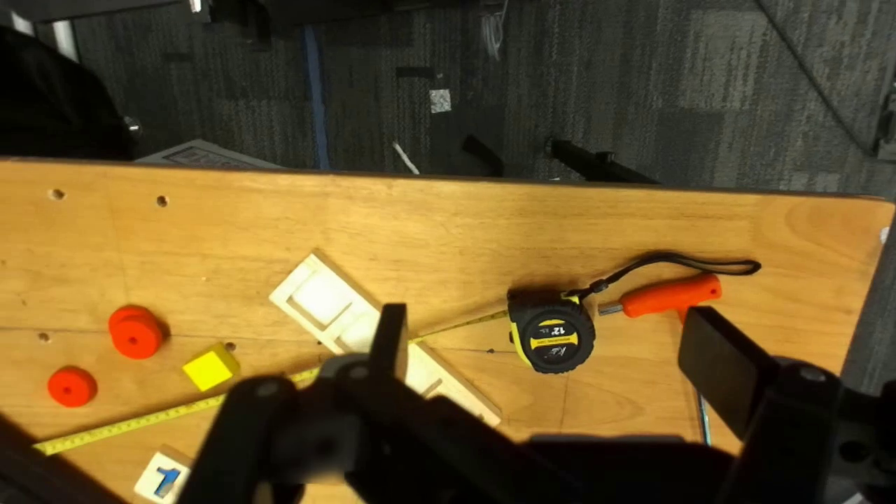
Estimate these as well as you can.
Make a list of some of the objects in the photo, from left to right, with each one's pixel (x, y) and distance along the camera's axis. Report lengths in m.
- red round knob: [71, 386]; 0.440 m
- red round knob: [136, 333]; 0.411 m
- yellow block: [215, 365]; 0.423 m
- black tape measure: [554, 333]; 0.393 m
- red handled screwdriver: [679, 295]; 0.408 m

